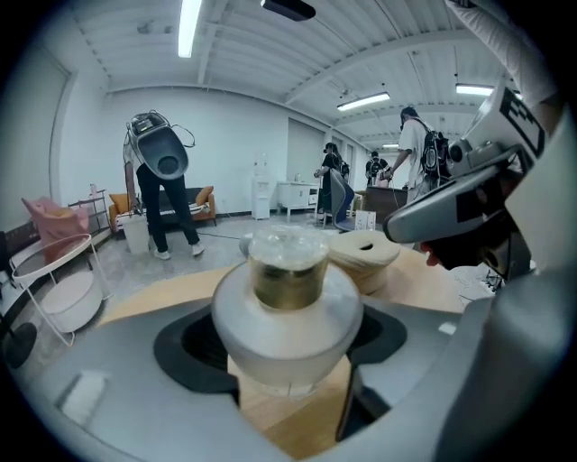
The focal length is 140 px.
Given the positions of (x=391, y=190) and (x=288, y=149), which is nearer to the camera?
(x=391, y=190)

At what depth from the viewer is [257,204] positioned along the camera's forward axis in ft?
8.574

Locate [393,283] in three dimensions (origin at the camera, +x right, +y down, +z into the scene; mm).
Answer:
(288, 147, 295)

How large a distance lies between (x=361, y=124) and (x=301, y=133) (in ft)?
6.954

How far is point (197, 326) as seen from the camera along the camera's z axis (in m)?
0.067

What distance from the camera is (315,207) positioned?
12.168 feet

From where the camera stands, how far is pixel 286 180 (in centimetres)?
346.5

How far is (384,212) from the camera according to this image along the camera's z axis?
1335 millimetres

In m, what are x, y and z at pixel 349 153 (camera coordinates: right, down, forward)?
(2.494, -2.979, 4.696)

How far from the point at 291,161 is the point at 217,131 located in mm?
1954

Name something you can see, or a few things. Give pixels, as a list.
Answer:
- small container (288, 298)

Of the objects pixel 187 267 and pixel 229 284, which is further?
pixel 187 267

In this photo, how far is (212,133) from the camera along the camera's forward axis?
217.3 centimetres

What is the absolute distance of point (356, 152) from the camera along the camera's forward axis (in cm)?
467.1

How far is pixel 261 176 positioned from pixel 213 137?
128.5 centimetres

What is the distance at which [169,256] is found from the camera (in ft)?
3.581

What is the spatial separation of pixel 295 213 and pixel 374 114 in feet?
11.187

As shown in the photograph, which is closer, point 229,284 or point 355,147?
point 229,284
